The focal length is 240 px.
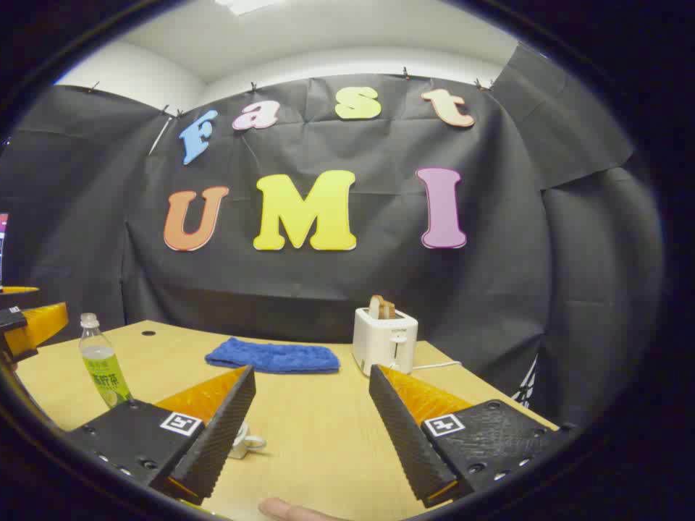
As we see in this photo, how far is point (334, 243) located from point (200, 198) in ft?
1.891

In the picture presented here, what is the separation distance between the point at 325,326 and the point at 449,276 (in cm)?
41.9

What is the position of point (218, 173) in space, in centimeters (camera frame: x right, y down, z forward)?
(-51.2, -41.4, 79.0)

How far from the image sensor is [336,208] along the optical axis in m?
0.730

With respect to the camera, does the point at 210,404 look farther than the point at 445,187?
No

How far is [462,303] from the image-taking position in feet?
2.164

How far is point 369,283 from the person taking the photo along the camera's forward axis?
2.250 feet

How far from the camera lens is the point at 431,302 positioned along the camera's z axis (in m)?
0.681

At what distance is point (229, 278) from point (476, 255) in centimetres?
80.0

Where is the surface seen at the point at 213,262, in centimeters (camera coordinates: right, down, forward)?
(-45.9, 0.5, 70.9)

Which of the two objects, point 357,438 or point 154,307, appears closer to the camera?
point 357,438

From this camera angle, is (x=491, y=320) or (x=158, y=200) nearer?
(x=491, y=320)

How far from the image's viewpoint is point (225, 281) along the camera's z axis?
2.284 feet

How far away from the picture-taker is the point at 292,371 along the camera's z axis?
1.583ft

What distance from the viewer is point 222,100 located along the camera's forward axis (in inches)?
35.95

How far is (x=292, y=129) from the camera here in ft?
2.684

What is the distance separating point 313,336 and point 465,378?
0.469m
